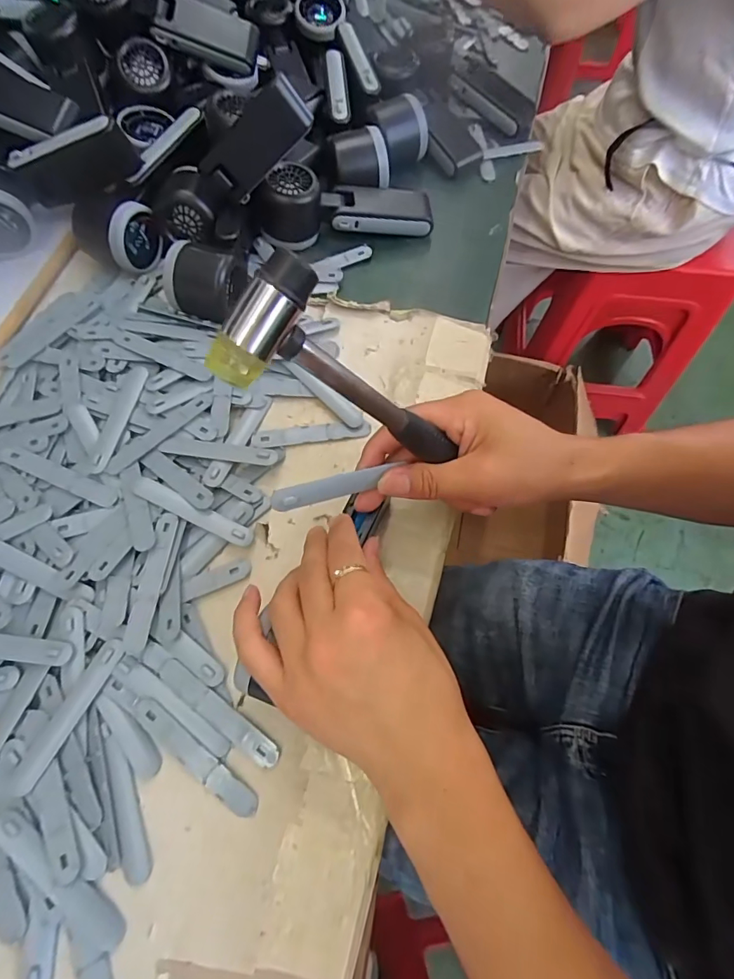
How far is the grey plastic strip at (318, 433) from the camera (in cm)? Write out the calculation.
Endpoints: (251, 441), (371, 428)
Real size ≈ 9.9 cm
Apparent size = √((371 - 251)² + (441 - 428)²) = 121 px
Focal length ≈ 460 px
Depth = focal length × real size / apparent size = 460 × 9.9 / 121 = 37.6 cm
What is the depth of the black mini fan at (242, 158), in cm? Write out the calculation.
Endpoints: (295, 89), (167, 233)
Real size ≈ 16.7 cm
Apparent size = √((295 - 167)² + (233 - 89)²) = 193 px
Depth = focal length × real size / apparent size = 460 × 16.7 / 193 = 39.8 cm
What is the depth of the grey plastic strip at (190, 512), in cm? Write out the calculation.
Endpoints: (135, 483), (252, 542)
Real size ≈ 9.6 cm
Apparent size = √((252 - 135)² + (542 - 483)²) = 131 px
Depth = focal length × real size / apparent size = 460 × 9.6 / 131 = 33.7 cm
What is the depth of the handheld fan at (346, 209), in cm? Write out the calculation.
Endpoints: (254, 195), (428, 235)
Real size ≈ 17.3 cm
Apparent size = √((428 - 254)² + (235 - 195)²) = 179 px
Depth = focal length × real size / apparent size = 460 × 17.3 / 179 = 44.5 cm
